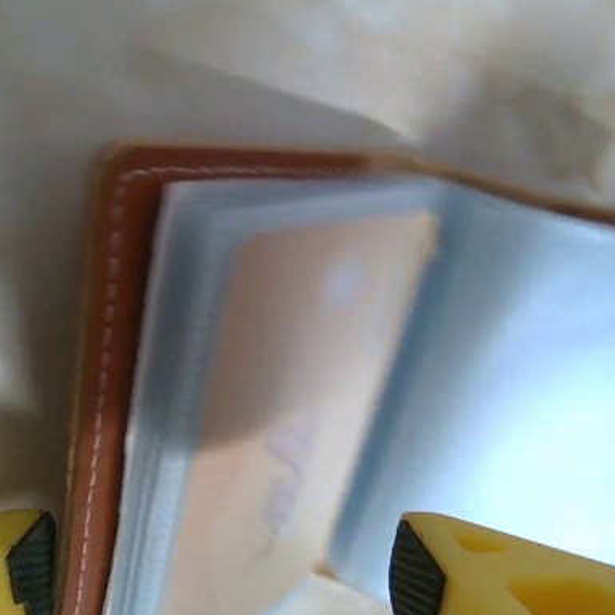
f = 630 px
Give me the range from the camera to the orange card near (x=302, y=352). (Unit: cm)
10.3 cm
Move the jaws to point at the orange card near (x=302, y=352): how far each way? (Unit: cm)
1.3 cm to the right; 2.0 cm up
